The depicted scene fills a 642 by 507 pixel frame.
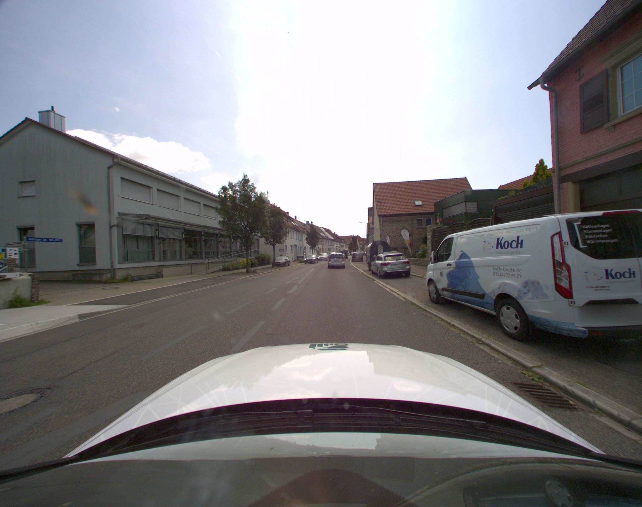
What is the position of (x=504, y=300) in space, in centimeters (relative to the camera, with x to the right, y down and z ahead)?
(309, 82, 414)

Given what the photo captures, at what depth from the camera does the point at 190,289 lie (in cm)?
1243

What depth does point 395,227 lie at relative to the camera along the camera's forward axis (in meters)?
37.0

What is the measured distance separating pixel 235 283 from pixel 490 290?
12801mm

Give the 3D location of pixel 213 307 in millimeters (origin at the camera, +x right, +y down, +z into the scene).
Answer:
(-3481, 1706, 7498)

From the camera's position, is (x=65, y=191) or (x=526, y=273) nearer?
(x=526, y=273)

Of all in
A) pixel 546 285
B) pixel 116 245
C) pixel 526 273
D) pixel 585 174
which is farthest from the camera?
pixel 116 245

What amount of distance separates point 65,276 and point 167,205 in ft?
26.2

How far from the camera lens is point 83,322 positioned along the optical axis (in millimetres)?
6559

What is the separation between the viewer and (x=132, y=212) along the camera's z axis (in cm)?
1666

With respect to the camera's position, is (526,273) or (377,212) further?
(377,212)

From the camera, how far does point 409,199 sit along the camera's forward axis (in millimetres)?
38016

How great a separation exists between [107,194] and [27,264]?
7853 millimetres

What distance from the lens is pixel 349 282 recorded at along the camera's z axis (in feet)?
39.7

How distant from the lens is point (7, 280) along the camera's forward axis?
8210mm

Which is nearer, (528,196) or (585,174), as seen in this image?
(585,174)

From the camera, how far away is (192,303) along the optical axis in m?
8.57

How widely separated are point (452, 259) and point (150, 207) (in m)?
20.8

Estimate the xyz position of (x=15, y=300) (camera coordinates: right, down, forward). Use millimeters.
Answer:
(-10797, 1660, 8364)

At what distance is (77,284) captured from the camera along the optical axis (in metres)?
14.4

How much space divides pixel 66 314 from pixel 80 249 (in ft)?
40.6

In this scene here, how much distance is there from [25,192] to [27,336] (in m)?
18.4

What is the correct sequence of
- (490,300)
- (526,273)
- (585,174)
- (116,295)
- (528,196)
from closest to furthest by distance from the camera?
1. (526,273)
2. (490,300)
3. (585,174)
4. (528,196)
5. (116,295)
